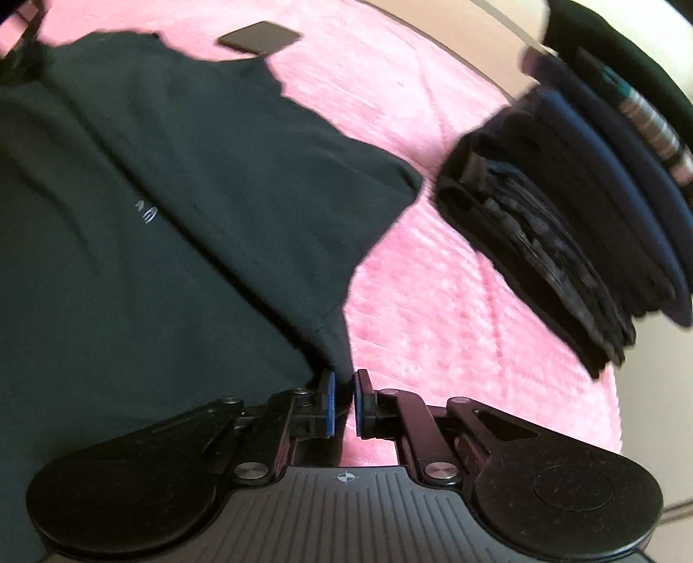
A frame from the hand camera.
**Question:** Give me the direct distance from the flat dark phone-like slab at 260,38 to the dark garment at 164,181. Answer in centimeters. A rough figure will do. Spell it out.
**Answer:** Thirty-three centimetres.

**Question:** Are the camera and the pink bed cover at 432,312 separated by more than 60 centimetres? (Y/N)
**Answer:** N.

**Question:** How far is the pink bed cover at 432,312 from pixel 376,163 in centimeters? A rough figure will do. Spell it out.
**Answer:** Fourteen centimetres.

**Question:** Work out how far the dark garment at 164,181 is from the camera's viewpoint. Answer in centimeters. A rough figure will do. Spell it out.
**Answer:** Sixteen centimetres.

